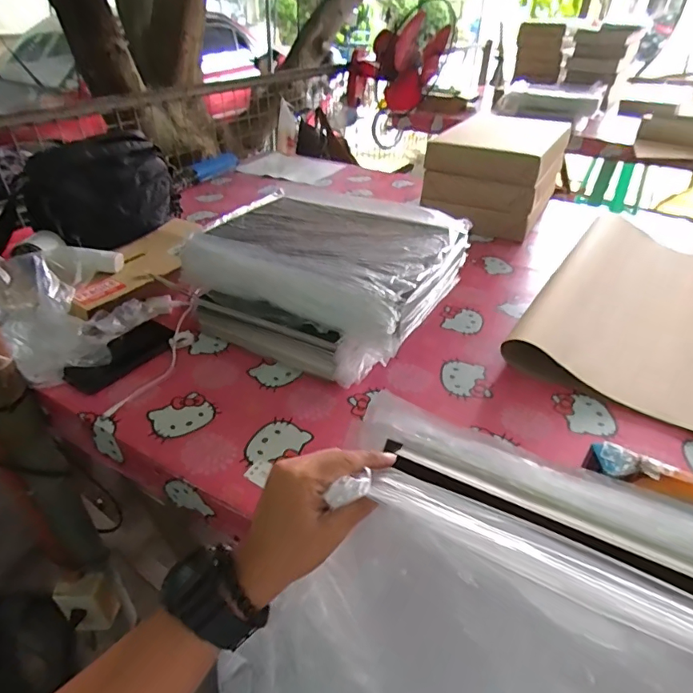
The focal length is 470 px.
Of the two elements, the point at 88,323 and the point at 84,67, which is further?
the point at 84,67

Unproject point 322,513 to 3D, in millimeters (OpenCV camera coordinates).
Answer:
(-17, 114, 325)

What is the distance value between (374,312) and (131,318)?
39.9cm

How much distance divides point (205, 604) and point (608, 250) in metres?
0.977

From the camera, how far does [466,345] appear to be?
0.766 metres

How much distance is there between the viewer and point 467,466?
14.82 inches

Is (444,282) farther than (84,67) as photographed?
No

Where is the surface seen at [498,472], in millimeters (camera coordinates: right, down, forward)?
(120, 99, 373)

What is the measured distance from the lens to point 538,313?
758 mm

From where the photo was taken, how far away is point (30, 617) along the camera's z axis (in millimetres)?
1127

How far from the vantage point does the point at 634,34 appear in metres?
2.223

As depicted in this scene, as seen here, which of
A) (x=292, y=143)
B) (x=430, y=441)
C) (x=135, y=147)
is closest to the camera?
(x=430, y=441)

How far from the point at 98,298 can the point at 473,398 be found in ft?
1.964

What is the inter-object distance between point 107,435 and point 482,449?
0.481 meters

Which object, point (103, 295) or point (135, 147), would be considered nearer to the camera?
point (103, 295)

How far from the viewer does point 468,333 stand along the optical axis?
794mm

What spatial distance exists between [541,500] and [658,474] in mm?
214

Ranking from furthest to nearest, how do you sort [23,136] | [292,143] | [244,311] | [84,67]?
1. [84,67]
2. [292,143]
3. [23,136]
4. [244,311]

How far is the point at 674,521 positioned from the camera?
33.5 centimetres

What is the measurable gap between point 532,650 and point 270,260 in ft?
1.864

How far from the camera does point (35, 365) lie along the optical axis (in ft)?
2.209

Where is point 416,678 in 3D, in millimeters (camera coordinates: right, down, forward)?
(55, 262, 374)

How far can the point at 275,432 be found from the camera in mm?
614
